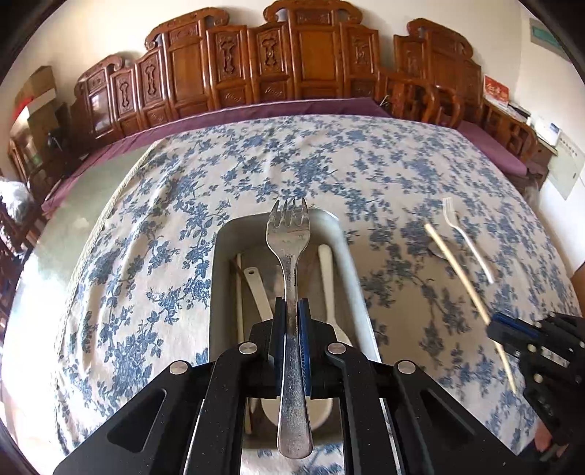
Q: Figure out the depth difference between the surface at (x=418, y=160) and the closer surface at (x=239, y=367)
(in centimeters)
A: 32.2 cm
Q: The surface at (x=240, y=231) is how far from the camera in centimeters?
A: 23.6 cm
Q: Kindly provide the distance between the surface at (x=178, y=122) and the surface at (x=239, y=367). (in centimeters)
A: 128.1 cm
